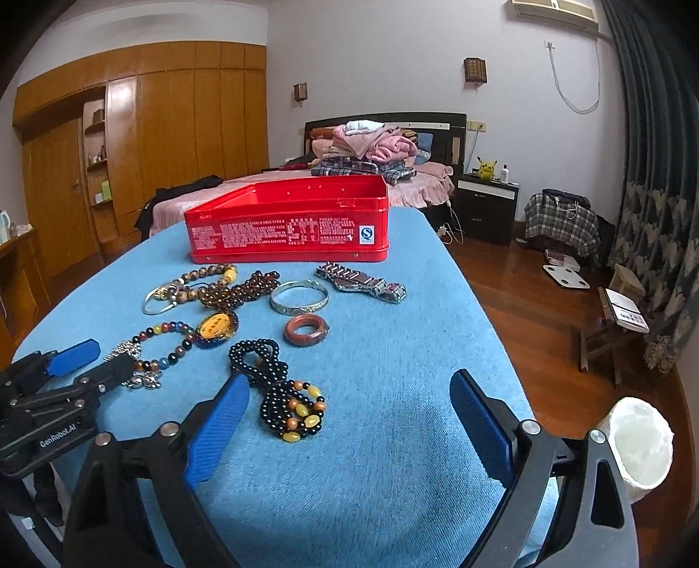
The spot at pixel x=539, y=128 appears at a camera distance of 142.7cm.
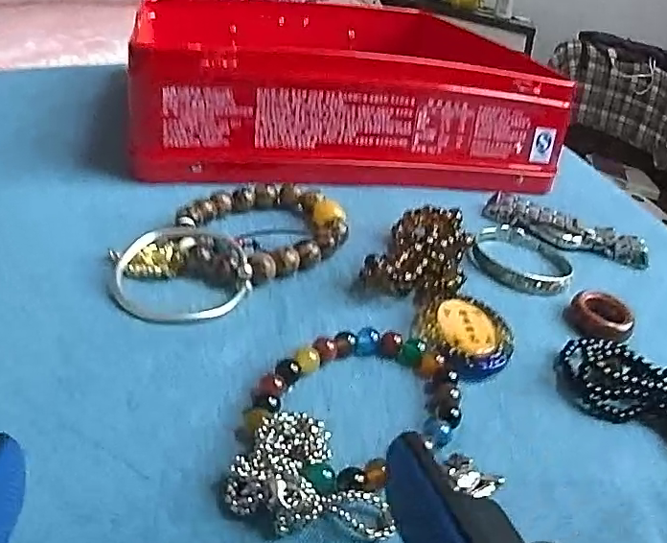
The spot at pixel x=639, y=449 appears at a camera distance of 16.3cm.
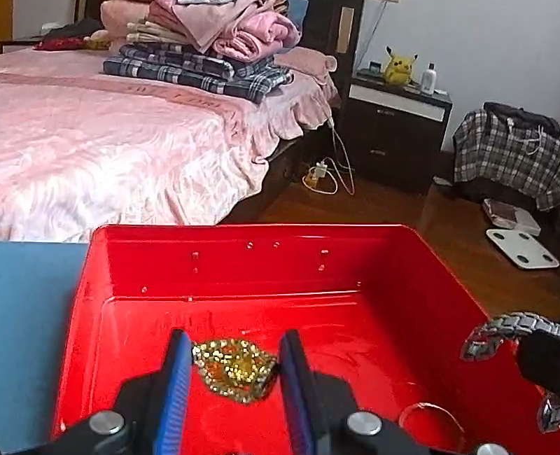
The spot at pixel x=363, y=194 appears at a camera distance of 187.7cm.
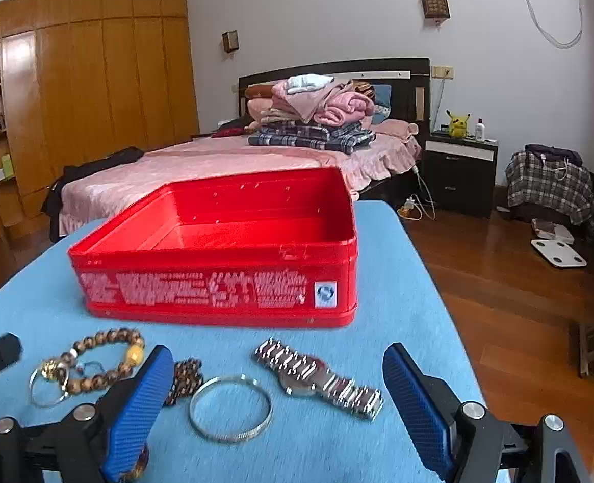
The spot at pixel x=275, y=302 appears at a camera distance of 21.2cm.
